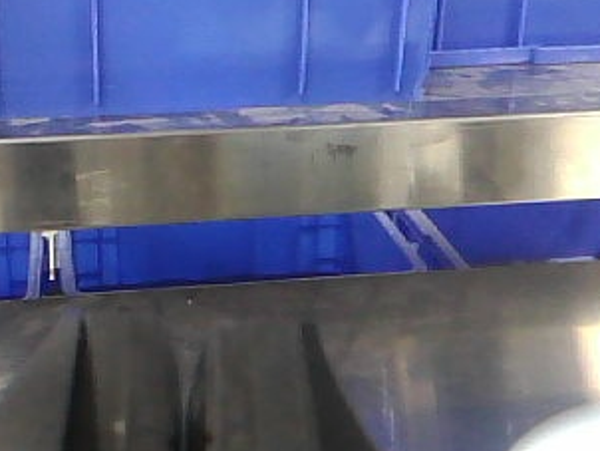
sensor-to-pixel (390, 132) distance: 0.601 meters
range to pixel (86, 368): 0.101 meters
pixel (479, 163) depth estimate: 0.622 meters
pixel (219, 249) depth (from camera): 1.340 meters
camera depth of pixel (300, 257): 1.372 meters
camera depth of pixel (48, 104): 0.611 meters
